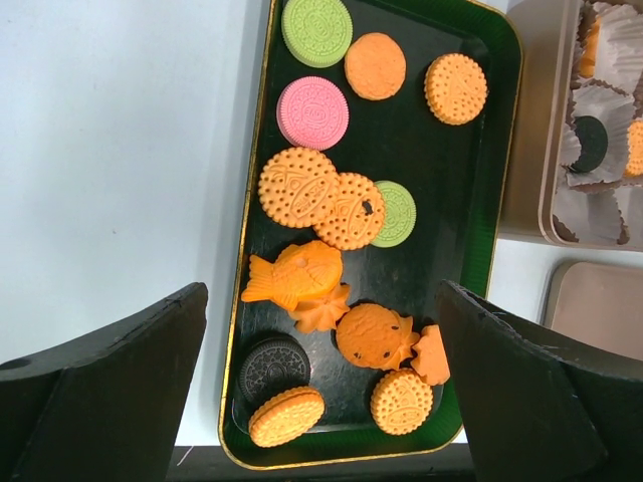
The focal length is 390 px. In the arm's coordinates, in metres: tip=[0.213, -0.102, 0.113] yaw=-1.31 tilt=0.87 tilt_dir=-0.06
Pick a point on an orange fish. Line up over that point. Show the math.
Orange fish: at (304, 273)
Going straight down, the gripper lands at: (268, 263)
Offset right in the picture ~ 0.018 m
Offset up in the picture ~ -0.005 m
Picture right, in the arm's axes = (cos(yaw), sin(yaw)) = (cos(-1.31), sin(-1.31)) = (0.258, -0.966)
Picture up, in the arm's axes = (-sin(yaw), cos(yaw)) = (0.966, 0.258)
Move = offset right * picture right + offset up * picture up = 0.018 * (0.258, -0.966) + (-0.005) * (0.966, 0.258) = (0.000, -0.019) m
New position = tip + move = (0.213, -0.102) + (0.000, -0.019) = (0.213, -0.121) m
Distance to move = sqrt(0.000**2 + (-0.019)**2) = 0.019 m
Already lined up (within 0.02 m)? 0.019 < 0.02, so yes
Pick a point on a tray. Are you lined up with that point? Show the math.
Tray: at (449, 166)
Going straight down, the gripper lands at: (268, 263)
Offset right in the picture ~ 0.138 m
Offset up in the picture ~ 0.065 m
Picture right, in the arm's axes = (cos(yaw), sin(yaw)) = (cos(-1.31), sin(-1.31)) = (0.258, -0.966)
Picture up, in the arm's axes = (-sin(yaw), cos(yaw)) = (0.966, 0.258)
Move = offset right * picture right + offset up * picture up = 0.138 * (0.258, -0.966) + 0.065 * (0.966, 0.258) = (0.098, -0.117) m
New position = tip + move = (0.213, -0.102) + (0.098, -0.117) = (0.311, -0.219) m
Distance to move = sqrt(0.098**2 + (-0.117)**2) = 0.153 m
Lined up (within 0.02 m)? 0.153 >= 0.02, so no
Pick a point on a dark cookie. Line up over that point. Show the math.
Dark cookie: at (275, 367)
Going straight down, the gripper lands at: (268, 263)
Offset right in the picture ~ 0.004 m
Offset up in the picture ~ -0.064 m
Picture right, in the arm's axes = (cos(yaw), sin(yaw)) = (cos(-1.31), sin(-1.31)) = (0.258, -0.966)
Picture up, in the arm's axes = (-sin(yaw), cos(yaw)) = (0.966, 0.258)
Move = offset right * picture right + offset up * picture up = 0.004 * (0.258, -0.966) + (-0.064) * (0.966, 0.258) = (-0.061, -0.020) m
New position = tip + move = (0.213, -0.102) + (-0.061, -0.020) = (0.152, -0.122) m
Distance to move = sqrt((-0.061)**2 + (-0.020)**2) = 0.064 m
Already lined up (within 0.02 m)? 0.064 >= 0.02, so no
